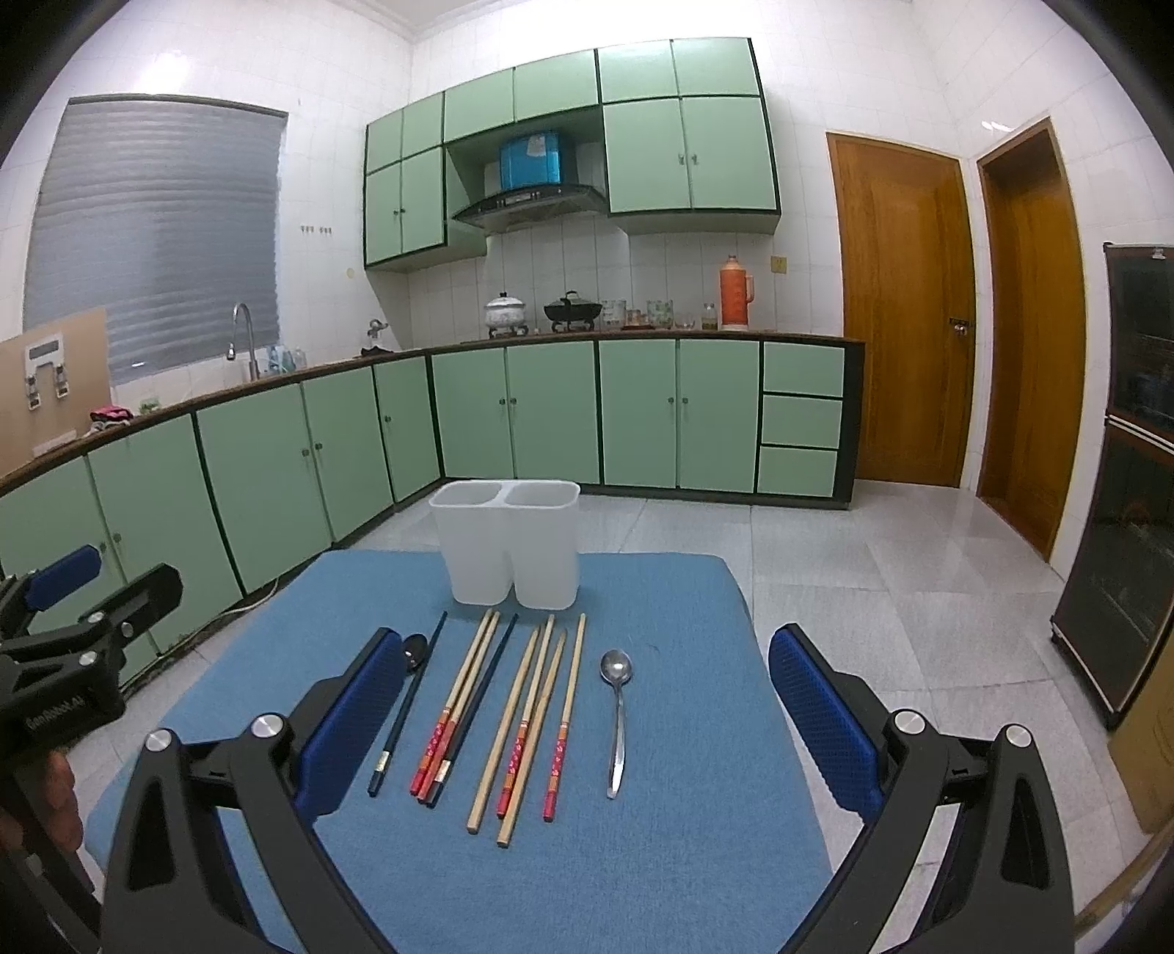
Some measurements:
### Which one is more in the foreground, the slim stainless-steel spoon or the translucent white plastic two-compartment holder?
The closer one is the slim stainless-steel spoon.

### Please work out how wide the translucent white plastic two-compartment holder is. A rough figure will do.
About 14 cm, judging by the image.

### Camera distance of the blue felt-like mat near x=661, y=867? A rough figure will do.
Around 20 cm.

